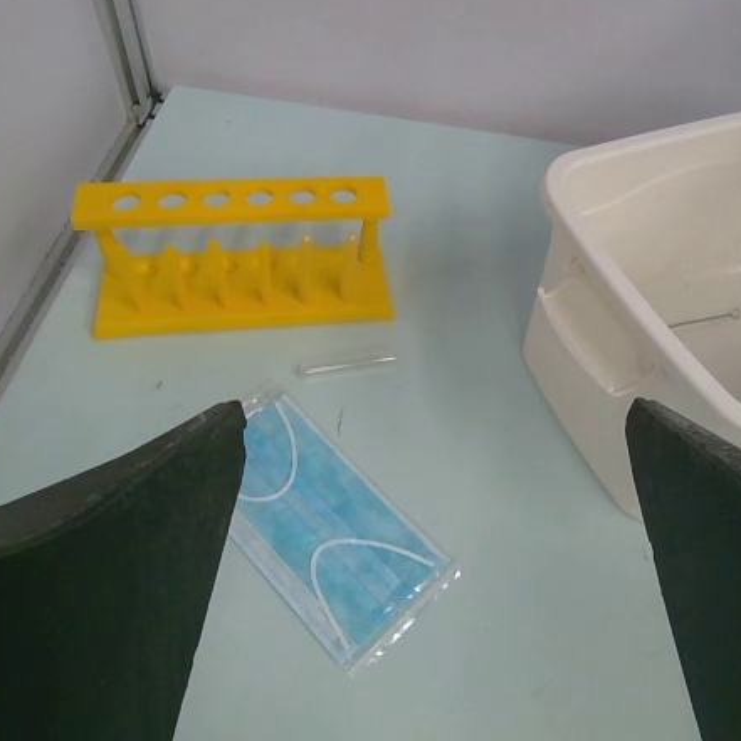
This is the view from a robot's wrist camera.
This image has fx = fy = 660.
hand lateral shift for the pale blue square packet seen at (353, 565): 2.2 inches to the left
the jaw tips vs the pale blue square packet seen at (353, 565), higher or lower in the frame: higher
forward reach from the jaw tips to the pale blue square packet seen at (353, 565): 3.2 inches
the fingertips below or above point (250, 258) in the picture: below
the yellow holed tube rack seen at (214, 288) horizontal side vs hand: left
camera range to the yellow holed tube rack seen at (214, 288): 21.1 inches
